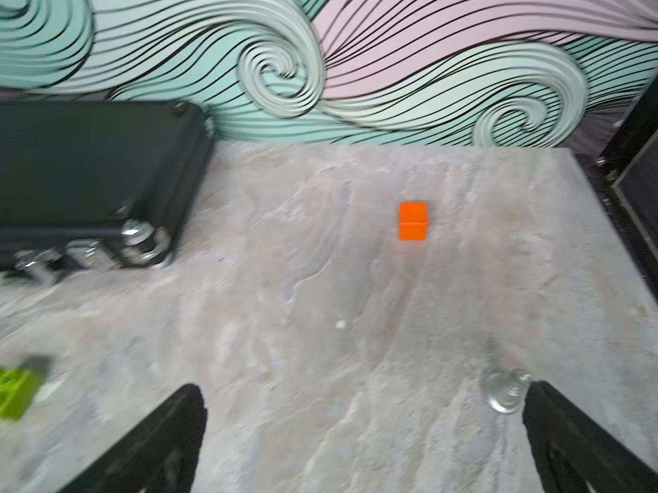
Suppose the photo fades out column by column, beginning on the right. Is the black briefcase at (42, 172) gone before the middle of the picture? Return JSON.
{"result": "no"}
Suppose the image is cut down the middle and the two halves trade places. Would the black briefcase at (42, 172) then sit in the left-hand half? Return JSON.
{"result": "no"}
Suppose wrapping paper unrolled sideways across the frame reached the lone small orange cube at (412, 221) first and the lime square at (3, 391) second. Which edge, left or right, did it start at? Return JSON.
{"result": "right"}
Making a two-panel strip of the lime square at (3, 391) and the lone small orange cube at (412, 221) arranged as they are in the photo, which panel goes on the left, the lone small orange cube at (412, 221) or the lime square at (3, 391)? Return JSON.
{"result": "the lime square"}
